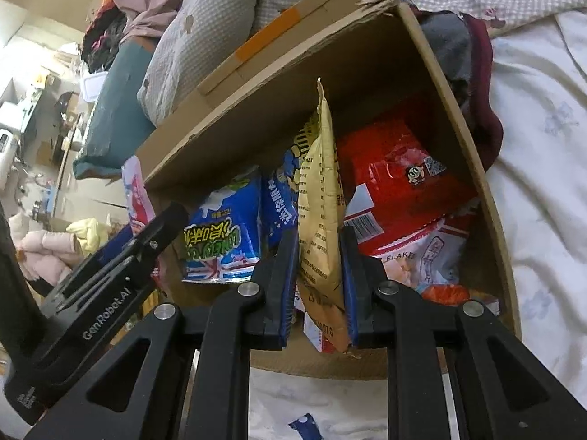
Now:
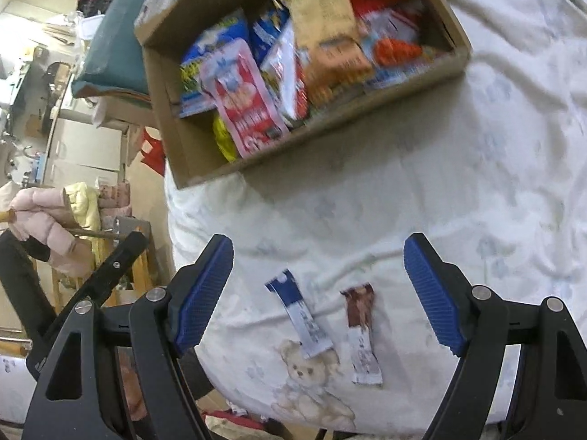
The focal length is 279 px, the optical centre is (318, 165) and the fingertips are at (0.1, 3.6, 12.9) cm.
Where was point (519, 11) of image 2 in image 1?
[586, 206]
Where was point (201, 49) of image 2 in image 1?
[204, 213]
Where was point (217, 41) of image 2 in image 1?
[223, 207]
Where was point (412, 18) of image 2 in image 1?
[463, 224]
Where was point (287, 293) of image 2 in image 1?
[308, 432]
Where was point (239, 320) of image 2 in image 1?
[260, 435]
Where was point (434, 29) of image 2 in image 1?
[485, 241]
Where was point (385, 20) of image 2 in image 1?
[433, 238]
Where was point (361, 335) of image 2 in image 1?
out of view
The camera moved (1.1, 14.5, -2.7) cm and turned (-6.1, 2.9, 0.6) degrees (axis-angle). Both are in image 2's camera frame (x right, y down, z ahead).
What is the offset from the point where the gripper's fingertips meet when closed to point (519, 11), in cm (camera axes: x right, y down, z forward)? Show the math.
Same point in image 1: (586, 206)
Lens distortion: too large to triangulate
Depth by eye ≈ 16.3 cm
Right of the camera ≈ 17.2 cm
Down from the camera ≈ -13.1 cm
Offset = (right, down, depth) − fingertips = (17.2, -13.1, 16.3) − (0.1, 3.6, 12.9) = (17.1, -16.7, 3.4) cm
Is that point where the fingertips would close? no
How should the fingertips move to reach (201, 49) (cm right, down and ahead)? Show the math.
Same point in image 1: (204, 213)
Lens distortion: too large to triangulate
Depth by eye ≈ 25.3 cm
Right of the camera ≈ -12.2 cm
Down from the camera ≈ -12.0 cm
Offset = (right, down, depth) − fingertips = (-12.2, -12.0, 25.3) − (0.1, 3.6, 12.9) = (-12.3, -15.6, 12.4) cm
Is that point where the fingertips would close? no
